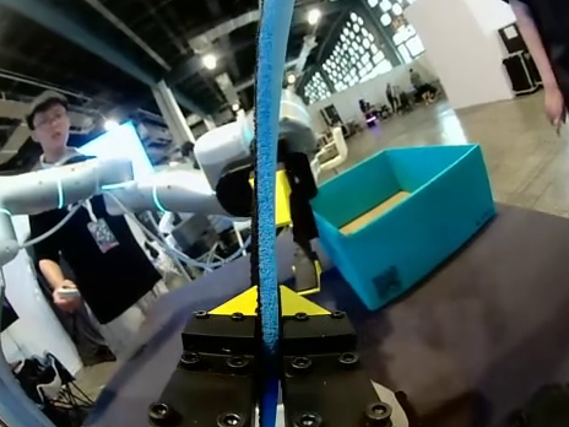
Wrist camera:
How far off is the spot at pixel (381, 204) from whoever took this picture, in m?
The depth is 0.71m.
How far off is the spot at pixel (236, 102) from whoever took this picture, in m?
The depth is 7.59m.
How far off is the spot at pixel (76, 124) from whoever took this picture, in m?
The depth is 4.92m.
